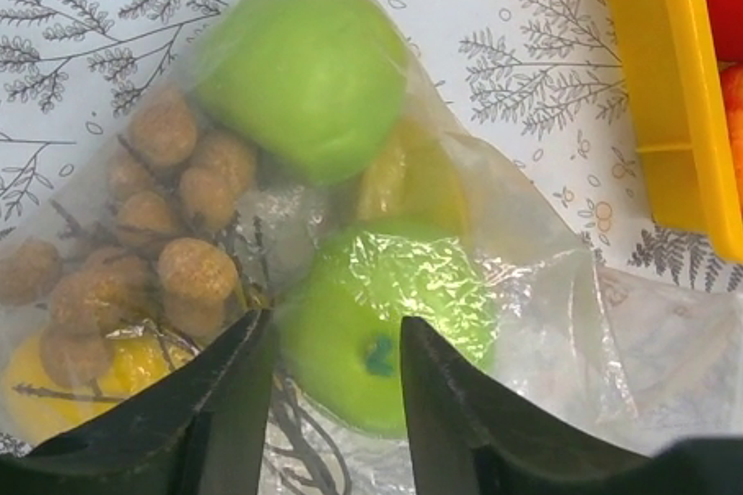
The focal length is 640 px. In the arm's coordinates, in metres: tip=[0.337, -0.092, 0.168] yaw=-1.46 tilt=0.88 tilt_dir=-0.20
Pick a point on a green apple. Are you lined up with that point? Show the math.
Green apple: pixel (300, 68)
Going straight down, the gripper lands at: (267, 294)
Offset right in the picture: about 0.013 m
Offset up in the picture: about 0.075 m
Picture right, in the arm's axes = (cos(yaw), sin(yaw)) = (cos(-1.46), sin(-1.46)) = (0.111, -0.994)
Picture up, in the arm's axes = (-sin(yaw), cos(yaw)) = (0.994, 0.111)
Move = offset right * picture right + offset up * picture up = 0.013 * (0.111, -0.994) + 0.075 * (0.994, 0.111) = (0.076, -0.005) m
Target = tip + move = (0.337, -0.092) + (0.076, -0.005) = (0.413, -0.097) m
Length of the move = sqrt(0.076^2 + (-0.005)^2) = 0.076 m
Lined up (within 0.02 m)? 0.076 >= 0.02, so no
